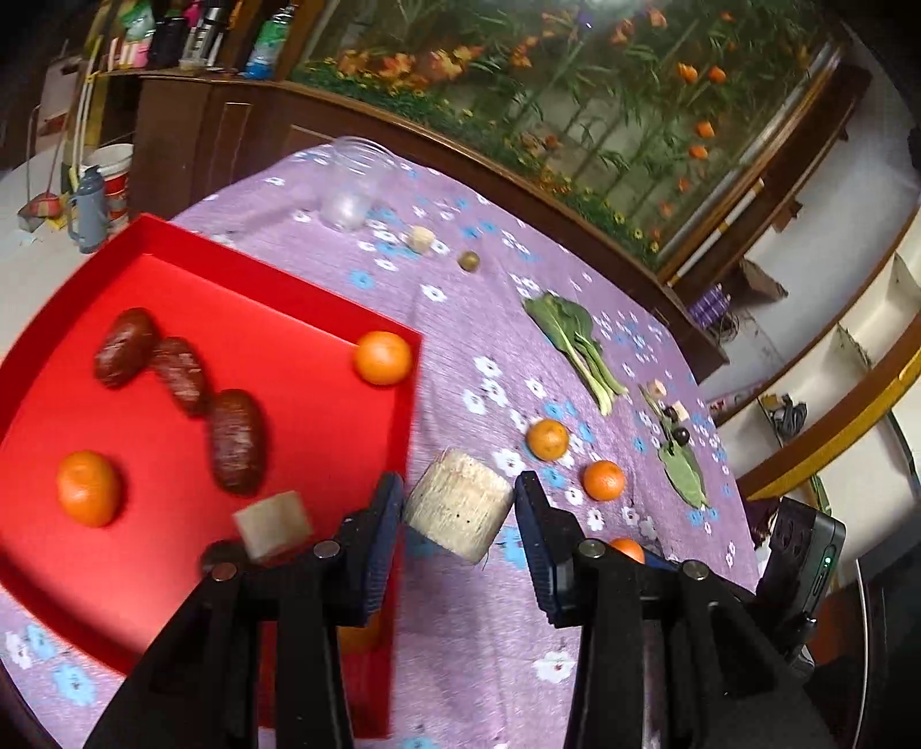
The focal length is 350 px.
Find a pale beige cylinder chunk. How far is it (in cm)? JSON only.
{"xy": [459, 505], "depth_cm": 11.4}
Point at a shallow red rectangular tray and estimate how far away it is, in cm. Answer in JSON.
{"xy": [270, 334], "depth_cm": 20.4}
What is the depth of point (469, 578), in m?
0.182
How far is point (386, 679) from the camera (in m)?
0.104
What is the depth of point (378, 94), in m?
0.898
